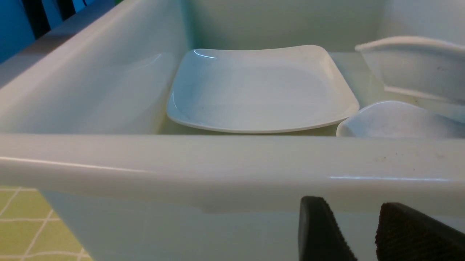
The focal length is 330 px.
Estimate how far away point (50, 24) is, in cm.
84.5
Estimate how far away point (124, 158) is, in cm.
13.3
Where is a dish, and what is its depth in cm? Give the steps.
Pixel: (273, 91)
Edge pixels: (170, 93), (348, 87)
Apparent size = √((348 - 170)² + (93 - 87)²) = 178 px
Real size ≈ 24.0 cm
Depth = focal length × real size / apparent size = 330 × 24.0 / 178 = 44.5 cm
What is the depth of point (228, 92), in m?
0.456
